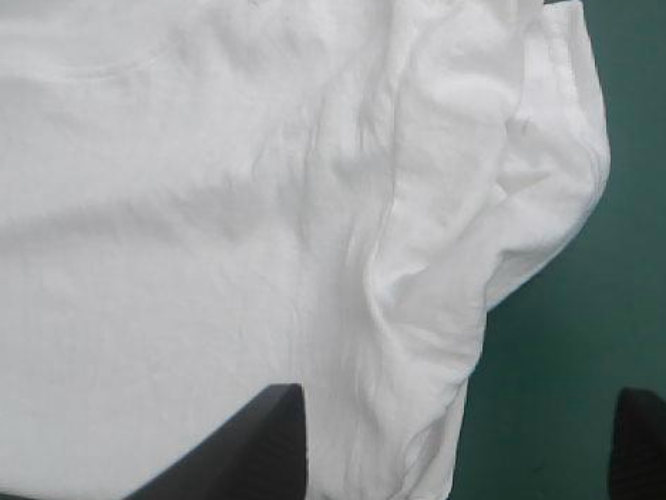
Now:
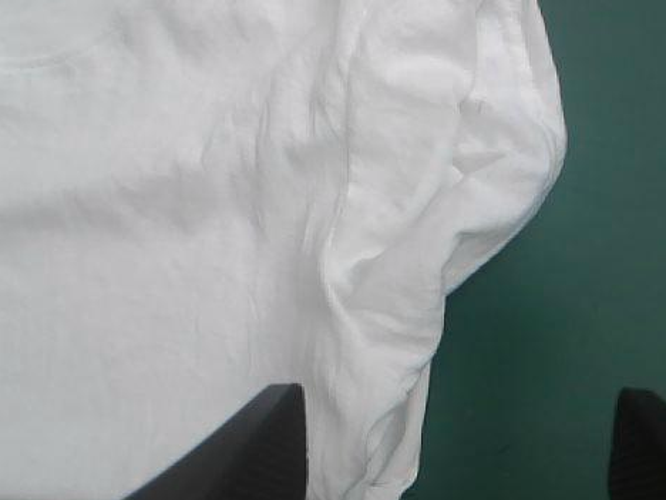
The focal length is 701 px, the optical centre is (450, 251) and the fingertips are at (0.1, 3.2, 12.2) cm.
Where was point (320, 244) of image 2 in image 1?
[364, 257]
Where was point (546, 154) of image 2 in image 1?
[590, 175]
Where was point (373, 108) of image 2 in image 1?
[420, 126]
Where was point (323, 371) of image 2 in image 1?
[363, 382]
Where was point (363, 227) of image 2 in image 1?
[407, 242]
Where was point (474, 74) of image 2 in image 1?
[520, 95]
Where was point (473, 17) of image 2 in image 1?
[521, 38]
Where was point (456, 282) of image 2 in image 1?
[497, 299]
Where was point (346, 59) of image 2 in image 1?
[396, 77]
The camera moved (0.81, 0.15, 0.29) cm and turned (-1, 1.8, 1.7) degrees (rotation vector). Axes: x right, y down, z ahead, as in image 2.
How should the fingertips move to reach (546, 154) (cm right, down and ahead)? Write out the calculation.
Same point in image 1: (590, 175)
Lens distortion: small
Without the rotation = (590, 175) rotated by (1, -1.8, -1.7) degrees = (565, 159)
Disparity in x = 565 - 546 = 19 px
Pixels from centre = 565 - 450 = 115 px
Depth = (focal length × move right - pixels from centre × move ahead) / disparity = (701 × 0.81 - 115 × 0.29) / 19 = (567.81 - 33.35) / 19 = 534.46 / 19 = 28.1 cm
Right of the camera = (x - centre x) × depth / focal length = (546 - 450) × 28.1 / 701 = 3.8 cm
Down from the camera = (y - centre y) × depth / focal length = (154 - 251) × 28.1 / 701 = -3.9 cm
Offset = (right, down, depth) - fingertips = (3.8, -3.9, 28.1) - (0.1, 3.2, 12.2) = (3.7, -7.1, 15.9) cm
If I closed now, would that point be between the fingertips? no
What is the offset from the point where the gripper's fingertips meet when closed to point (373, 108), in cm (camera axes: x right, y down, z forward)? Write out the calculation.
Same point in image 1: (420, 126)
Lens distortion: small
Without the rotation = (420, 126) rotated by (1, -1.8, -1.7) degrees = (394, 114)
Disparity in x = 394 - 373 = 21 px
Pixels from centre = 394 - 450 = -56 px
Depth = (focal length × move right - pixels from centre × move ahead) / disparity = (701 × 0.81 - (-56) × 0.29) / 21 = (567.81 - (-16.24)) / 21 = 584.05 / 21 = 27.8 cm
Right of the camera = (x - centre x) × depth / focal length = (373 - 450) × 27.8 / 701 = -3.1 cm
Down from the camera = (y - centre y) × depth / focal length = (108 - 251) × 27.8 / 701 = -5.7 cm
Offset = (right, down, depth) - fingertips = (-3.1, -5.7, 27.8) - (0.1, 3.2, 12.2) = (-3.2, -8.9, 15.6) cm
If I closed now, would that point be between the fingertips? no
